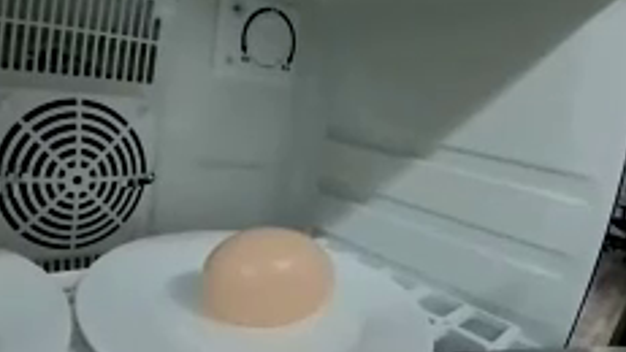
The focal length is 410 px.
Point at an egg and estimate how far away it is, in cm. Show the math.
Pixel: (269, 277)
Edge pixels: (201, 278), (331, 278)
Size in the image = 331 - 201 = 130 px
Actual size ≈ 5.0 cm
Depth = focal length * actual size / size in the image = 410 * 5.0 / 130 = 15.8 cm
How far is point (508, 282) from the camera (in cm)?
20.5
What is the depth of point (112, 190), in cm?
20.9
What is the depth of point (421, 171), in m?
0.242
